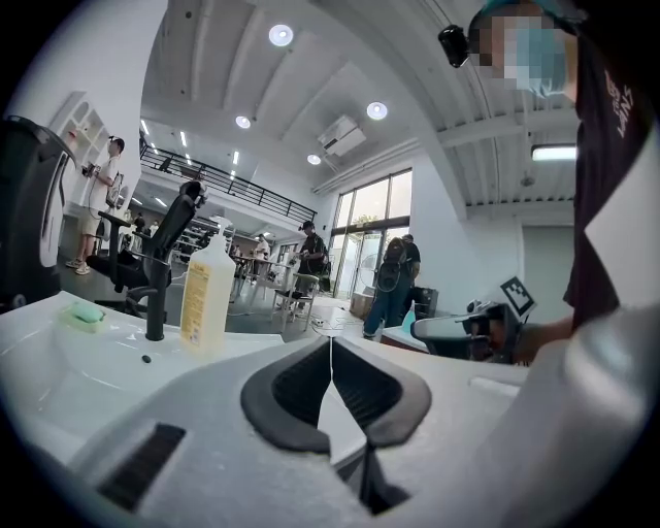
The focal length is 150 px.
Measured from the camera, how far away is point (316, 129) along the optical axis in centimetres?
458.2

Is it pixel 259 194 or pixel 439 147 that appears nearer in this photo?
pixel 439 147

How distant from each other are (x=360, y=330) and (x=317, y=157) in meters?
5.808

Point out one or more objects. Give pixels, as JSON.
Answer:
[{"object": "clear plastic pump bottle", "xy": [206, 298]}, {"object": "dark shirt", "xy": [616, 104]}]

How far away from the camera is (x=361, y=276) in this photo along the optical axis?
4948 mm

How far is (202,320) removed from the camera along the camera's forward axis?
10.02 inches

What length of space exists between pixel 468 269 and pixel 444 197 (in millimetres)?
1754

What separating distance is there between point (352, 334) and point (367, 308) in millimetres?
1463

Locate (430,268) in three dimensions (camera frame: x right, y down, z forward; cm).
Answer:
(215.6, 18.1, 302.1)

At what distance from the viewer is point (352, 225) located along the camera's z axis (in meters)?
5.683

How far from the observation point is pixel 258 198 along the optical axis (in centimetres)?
574.3

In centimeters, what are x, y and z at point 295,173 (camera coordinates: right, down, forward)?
(-160.4, -397.8, 652.8)

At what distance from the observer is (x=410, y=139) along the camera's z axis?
3463 millimetres

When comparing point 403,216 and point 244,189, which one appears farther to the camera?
point 244,189

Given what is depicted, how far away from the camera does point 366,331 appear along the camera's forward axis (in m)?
2.142

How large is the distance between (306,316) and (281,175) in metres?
6.172

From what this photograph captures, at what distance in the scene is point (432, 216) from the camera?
321.0 cm

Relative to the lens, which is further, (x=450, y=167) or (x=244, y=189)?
(x=244, y=189)
